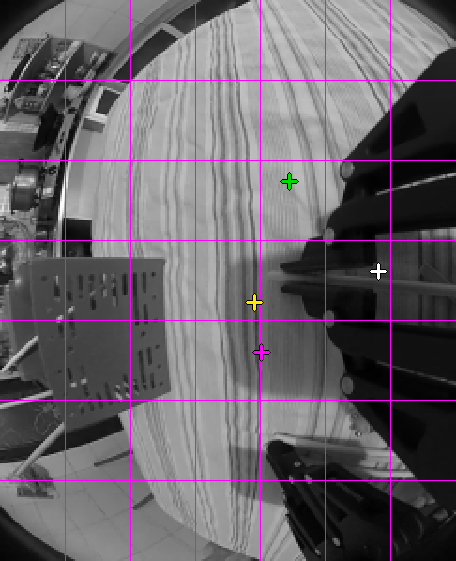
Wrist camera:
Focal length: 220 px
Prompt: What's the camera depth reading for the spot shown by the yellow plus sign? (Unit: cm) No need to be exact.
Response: 15

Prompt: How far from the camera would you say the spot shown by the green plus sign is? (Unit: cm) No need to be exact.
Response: 13

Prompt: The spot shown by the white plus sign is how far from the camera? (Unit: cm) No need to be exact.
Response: 10

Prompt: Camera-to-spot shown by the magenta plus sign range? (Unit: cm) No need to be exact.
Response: 14

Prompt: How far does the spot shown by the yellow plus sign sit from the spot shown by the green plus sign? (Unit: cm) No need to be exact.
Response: 8

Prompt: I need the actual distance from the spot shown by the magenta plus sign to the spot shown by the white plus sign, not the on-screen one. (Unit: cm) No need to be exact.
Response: 9

